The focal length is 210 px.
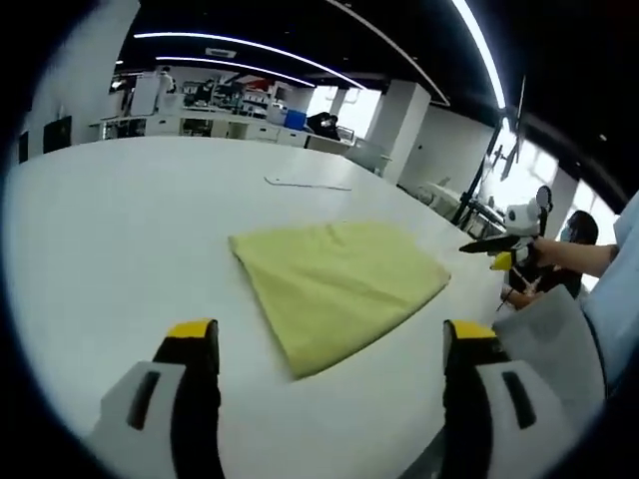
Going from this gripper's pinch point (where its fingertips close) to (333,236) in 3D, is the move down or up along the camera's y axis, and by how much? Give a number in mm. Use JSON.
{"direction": "up", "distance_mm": 47}

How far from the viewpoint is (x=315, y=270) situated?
27.5cm

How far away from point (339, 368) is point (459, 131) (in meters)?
5.478

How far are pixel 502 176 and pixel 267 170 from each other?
2.009 m

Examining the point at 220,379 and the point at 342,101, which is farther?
the point at 342,101

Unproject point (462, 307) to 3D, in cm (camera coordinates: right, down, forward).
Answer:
(24.3, 13.4, 30.9)

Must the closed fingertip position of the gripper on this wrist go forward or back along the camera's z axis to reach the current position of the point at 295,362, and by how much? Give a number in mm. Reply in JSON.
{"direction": "forward", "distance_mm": 36}

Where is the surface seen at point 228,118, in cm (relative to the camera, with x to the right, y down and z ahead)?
(-118.9, -136.7, 200.0)

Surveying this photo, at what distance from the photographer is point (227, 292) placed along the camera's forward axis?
202 mm

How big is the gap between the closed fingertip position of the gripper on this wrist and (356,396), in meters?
0.102

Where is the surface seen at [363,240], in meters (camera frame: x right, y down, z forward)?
(0.066, 0.013, 0.394)

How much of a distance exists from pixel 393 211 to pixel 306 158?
1.659ft

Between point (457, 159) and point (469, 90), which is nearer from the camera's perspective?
point (469, 90)

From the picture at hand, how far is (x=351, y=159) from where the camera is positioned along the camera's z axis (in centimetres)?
299.8

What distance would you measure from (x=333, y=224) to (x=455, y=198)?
2111mm

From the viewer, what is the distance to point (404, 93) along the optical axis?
138.15 inches

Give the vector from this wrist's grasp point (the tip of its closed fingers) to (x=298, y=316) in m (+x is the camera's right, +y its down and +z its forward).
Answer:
(-0.030, 0.035, 0.081)

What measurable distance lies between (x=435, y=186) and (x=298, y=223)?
2398 mm

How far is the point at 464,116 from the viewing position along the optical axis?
3.682 metres

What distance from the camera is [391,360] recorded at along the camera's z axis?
0.190 meters

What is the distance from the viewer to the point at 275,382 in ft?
0.455

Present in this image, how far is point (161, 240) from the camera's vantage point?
21.7 centimetres

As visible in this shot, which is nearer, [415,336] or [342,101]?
[415,336]

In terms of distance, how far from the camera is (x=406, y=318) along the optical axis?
10.02 inches

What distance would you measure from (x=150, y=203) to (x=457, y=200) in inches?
93.99

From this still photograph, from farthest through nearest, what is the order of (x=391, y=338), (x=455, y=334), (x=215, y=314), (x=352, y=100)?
(x=352, y=100), (x=391, y=338), (x=215, y=314), (x=455, y=334)

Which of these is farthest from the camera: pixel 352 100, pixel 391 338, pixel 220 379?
pixel 352 100
